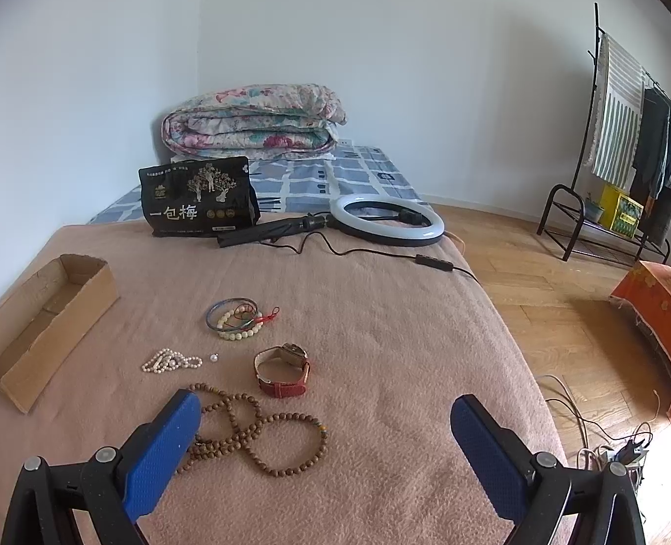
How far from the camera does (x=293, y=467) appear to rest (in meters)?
0.221

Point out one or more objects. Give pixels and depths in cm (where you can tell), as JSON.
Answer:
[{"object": "small pearl bracelet", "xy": [167, 361]}, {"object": "folded floral quilt", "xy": [251, 122], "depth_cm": 106.9}, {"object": "ring light", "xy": [387, 220]}, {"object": "red-strap watch", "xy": [283, 371], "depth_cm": 31.0}, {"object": "black snack bag", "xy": [196, 198], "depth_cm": 52.0}]

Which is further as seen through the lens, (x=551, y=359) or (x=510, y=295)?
(x=510, y=295)

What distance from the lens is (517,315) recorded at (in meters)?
0.946

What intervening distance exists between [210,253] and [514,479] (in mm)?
533

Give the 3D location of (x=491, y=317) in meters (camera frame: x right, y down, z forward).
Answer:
(0.244, 0.064, 0.425)

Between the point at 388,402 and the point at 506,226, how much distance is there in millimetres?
1740

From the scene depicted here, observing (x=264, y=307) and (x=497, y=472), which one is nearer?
(x=497, y=472)

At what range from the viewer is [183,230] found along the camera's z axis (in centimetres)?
54.8

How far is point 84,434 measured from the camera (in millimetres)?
201

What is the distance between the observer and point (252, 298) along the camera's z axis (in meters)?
0.413

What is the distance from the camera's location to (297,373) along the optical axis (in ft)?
1.014

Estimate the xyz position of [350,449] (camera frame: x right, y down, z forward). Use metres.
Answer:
(0.015, 0.159, 0.240)

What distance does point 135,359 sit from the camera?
0.970 ft

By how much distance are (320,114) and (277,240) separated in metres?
0.730

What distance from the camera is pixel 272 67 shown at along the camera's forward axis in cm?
132.3

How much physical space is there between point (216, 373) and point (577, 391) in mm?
975

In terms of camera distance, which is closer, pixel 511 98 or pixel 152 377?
pixel 152 377
